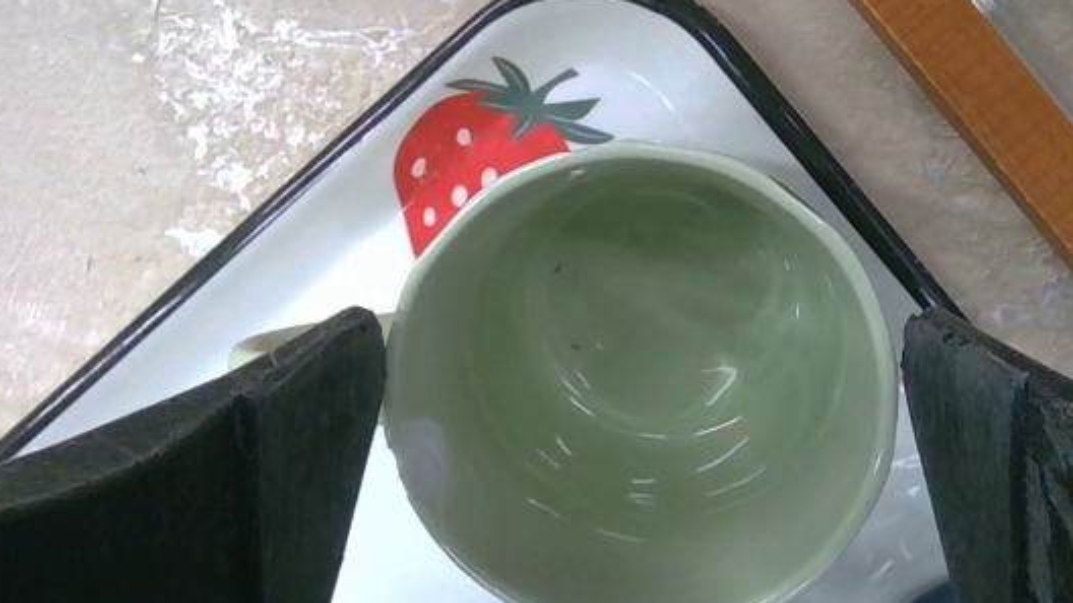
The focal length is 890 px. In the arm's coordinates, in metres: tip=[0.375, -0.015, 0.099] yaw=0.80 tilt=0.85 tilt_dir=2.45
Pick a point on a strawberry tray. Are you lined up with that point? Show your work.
Strawberry tray: pixel (596, 57)
Where the gripper would land if it went straight down: (664, 292)
Gap right in the picture: about -0.020 m
Gap up in the picture: about 0.057 m
Picture right, in the arm's axes = (cos(yaw), sin(yaw)) = (cos(0.80), sin(0.80)) = (0.697, 0.717)
Picture up, in the arm's axes = (-sin(yaw), cos(yaw)) = (-0.717, 0.697)
Move = gap right * picture right + gap up * picture up = -0.020 * (0.697, 0.717) + 0.057 * (-0.717, 0.697) = (-0.055, 0.025) m
Target = tip + move = (0.375, -0.015) + (-0.055, 0.025) = (0.320, 0.010) m
Distance to move = sqrt((-0.055)^2 + 0.025^2) = 0.060 m
Lined up (within 0.02 m)? 0.060 >= 0.02, so no
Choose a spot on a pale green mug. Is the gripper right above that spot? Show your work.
Pale green mug: pixel (645, 384)
Where the gripper would land if it went straight down: (664, 292)
Gap right in the picture: about -0.005 m
Gap up in the picture: about -0.021 m
Picture right, in the arm's axes = (cos(yaw), sin(yaw)) = (cos(0.80), sin(0.80)) = (0.697, 0.717)
Picture up, in the arm's axes = (-sin(yaw), cos(yaw)) = (-0.717, 0.697)
Move = gap right * picture right + gap up * picture up = -0.005 * (0.697, 0.717) + (-0.021) * (-0.717, 0.697) = (0.012, -0.018) m
Target = tip + move = (0.375, -0.015) + (0.012, -0.018) = (0.387, -0.033) m
Distance to move = sqrt(0.012^2 + (-0.018)^2) = 0.022 m
Lined up (within 0.02 m)? 0.022 >= 0.02, so no
